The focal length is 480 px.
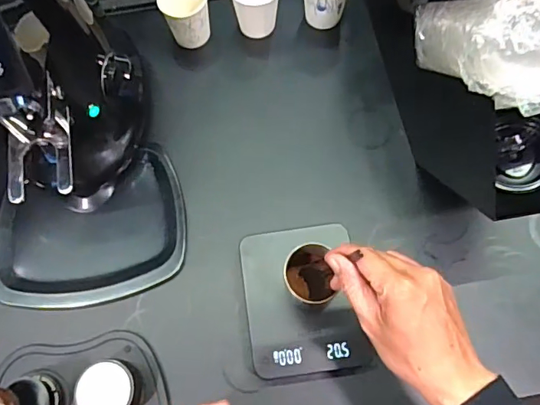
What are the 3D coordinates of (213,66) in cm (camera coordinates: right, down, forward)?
(-8.2, -19.7, 67.9)

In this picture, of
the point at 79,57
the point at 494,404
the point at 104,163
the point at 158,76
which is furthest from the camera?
the point at 158,76

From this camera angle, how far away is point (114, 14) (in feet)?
2.339

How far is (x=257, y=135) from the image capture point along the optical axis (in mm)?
637

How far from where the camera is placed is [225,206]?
0.608 metres

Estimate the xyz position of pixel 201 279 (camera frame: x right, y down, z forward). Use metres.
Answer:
(-0.083, 0.093, 0.579)

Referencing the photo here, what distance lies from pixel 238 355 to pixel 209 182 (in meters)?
0.215

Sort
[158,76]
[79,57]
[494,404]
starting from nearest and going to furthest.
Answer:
[494,404] < [79,57] < [158,76]

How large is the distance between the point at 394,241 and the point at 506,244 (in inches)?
5.21

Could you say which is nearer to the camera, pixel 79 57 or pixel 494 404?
pixel 494 404

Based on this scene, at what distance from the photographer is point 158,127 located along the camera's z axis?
632 mm

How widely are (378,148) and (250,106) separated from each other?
0.594 feet

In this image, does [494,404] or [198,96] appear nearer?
[494,404]

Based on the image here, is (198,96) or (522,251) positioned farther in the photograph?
(198,96)

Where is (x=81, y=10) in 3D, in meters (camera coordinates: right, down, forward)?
(-0.213, -0.217, 0.525)

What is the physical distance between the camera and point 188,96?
0.656 m

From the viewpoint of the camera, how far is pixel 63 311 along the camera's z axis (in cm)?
58.0

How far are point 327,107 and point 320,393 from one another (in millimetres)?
356

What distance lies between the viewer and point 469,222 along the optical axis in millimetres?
583

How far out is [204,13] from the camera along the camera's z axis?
2.123 feet

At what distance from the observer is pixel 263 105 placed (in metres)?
0.651

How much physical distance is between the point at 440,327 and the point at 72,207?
0.478 m

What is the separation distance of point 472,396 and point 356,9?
1.775 feet
